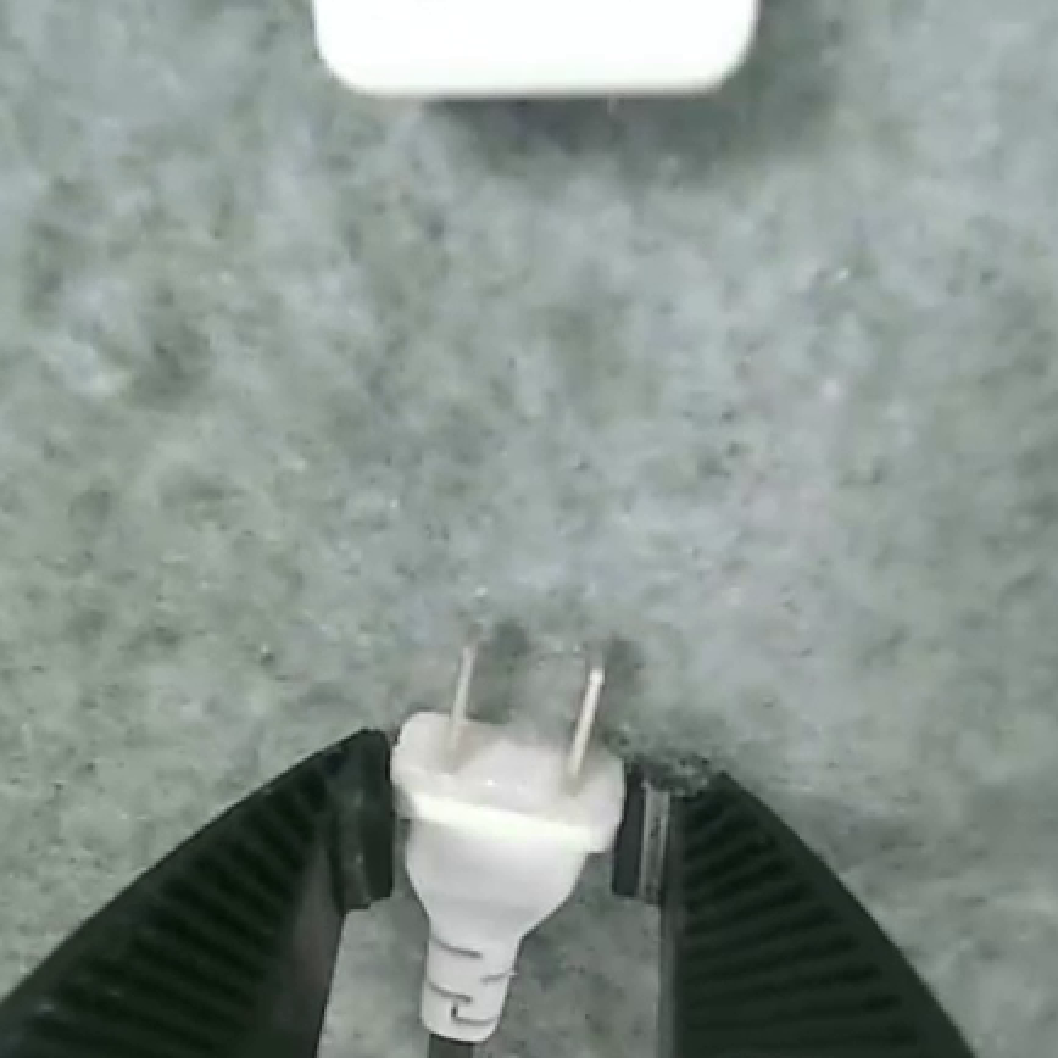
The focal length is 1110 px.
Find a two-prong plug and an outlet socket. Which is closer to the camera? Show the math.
Two-prong plug: pixel (498, 834), depth ≈ 11.9 cm
Outlet socket: pixel (535, 35), depth ≈ 8.4 cm
Compare the depths: 8.4 < 11.9
Closer: outlet socket
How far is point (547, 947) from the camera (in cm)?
14.9
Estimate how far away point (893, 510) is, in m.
0.117
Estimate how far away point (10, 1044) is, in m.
0.082
